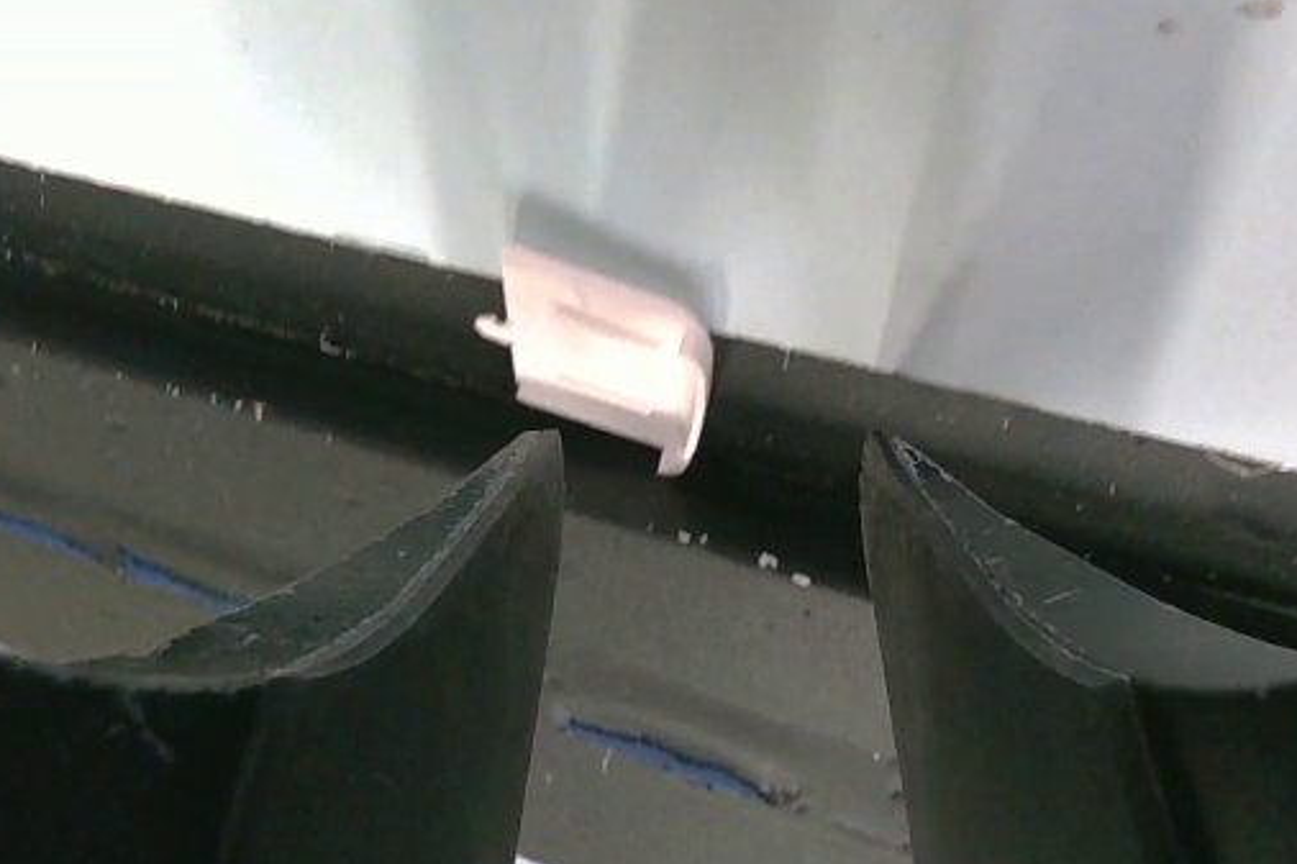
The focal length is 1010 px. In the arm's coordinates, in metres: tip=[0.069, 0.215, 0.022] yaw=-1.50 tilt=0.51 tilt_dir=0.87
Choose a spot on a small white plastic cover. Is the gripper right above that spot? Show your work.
Small white plastic cover: pixel (613, 357)
Where the gripper would land: (748, 402)
Error right in the picture: about -0.021 m
Error up in the picture: about 0.006 m
Picture right, in the arm's axes = (cos(yaw), sin(yaw)) = (cos(-1.50), sin(-1.50)) = (0.071, -0.997)
Picture up, in the arm's axes = (-sin(yaw), cos(yaw)) = (0.997, 0.071)
Move = error right * picture right + error up * picture up = -0.021 * (0.071, -0.997) + 0.006 * (0.997, 0.071) = (0.004, 0.021) m
Goal = tip + move = (0.069, 0.215) + (0.004, 0.021) = (0.073, 0.236) m
Distance to move = sqrt(0.004^2 + 0.021^2) = 0.021 m
Lined up (within 0.02 m)? 0.021 >= 0.02, so no
